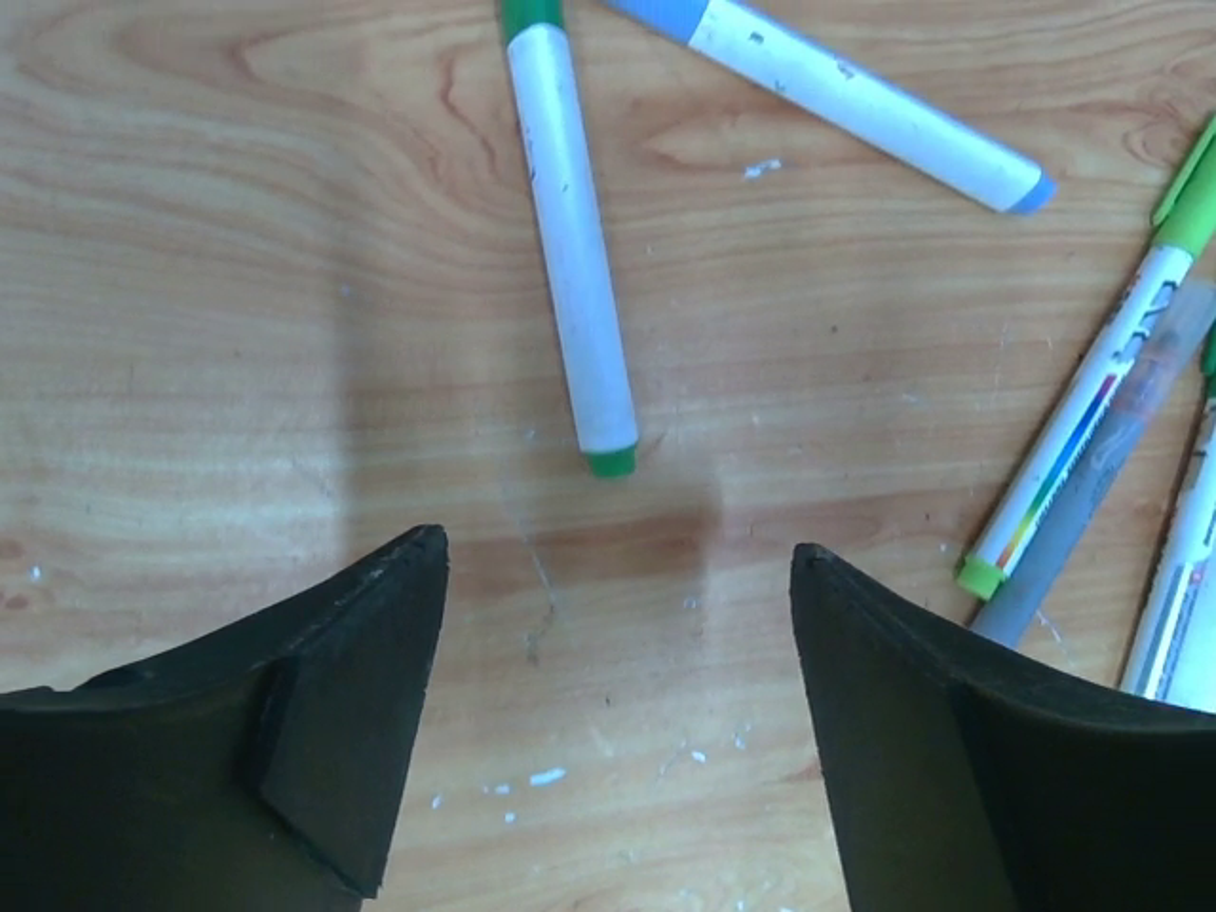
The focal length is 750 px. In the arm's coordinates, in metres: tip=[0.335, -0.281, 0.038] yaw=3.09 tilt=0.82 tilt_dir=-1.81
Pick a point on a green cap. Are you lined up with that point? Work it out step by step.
Green cap: pixel (1184, 219)
Going straight down, the gripper lands at: (596, 534)
Error right in the picture ≈ 0.146 m
Error up in the picture ≈ 0.081 m
Picture right, in the arm's axes = (cos(yaw), sin(yaw)) = (cos(3.09), sin(3.09)) = (-0.999, 0.052)
Picture up, in the arm's axes = (-sin(yaw), cos(yaw)) = (-0.052, -0.999)
Move = error right * picture right + error up * picture up = 0.146 * (-0.999, 0.052) + 0.081 * (-0.052, -0.999) = (-0.150, -0.073) m
New position = tip + move = (0.335, -0.281) + (-0.150, -0.073) = (0.185, -0.354) m
Length of the move = sqrt((-0.150)^2 + (-0.073)^2) = 0.167 m
Lined up (within 0.02 m)? 0.167 >= 0.02, so no
